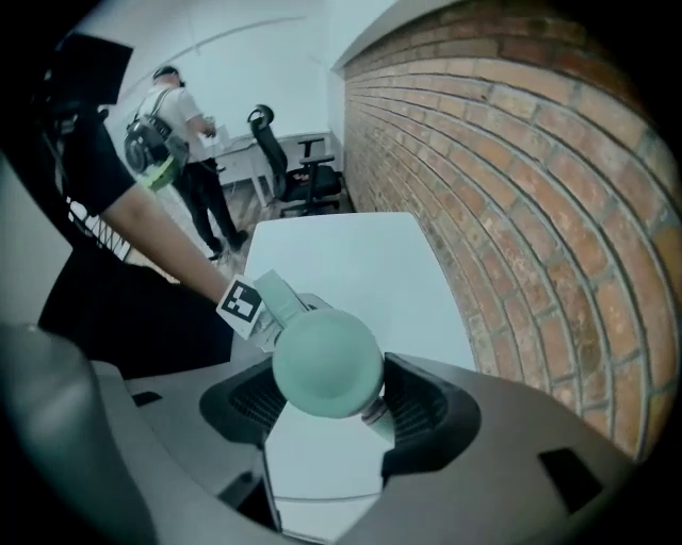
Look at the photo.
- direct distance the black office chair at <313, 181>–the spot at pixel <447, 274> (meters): 1.08
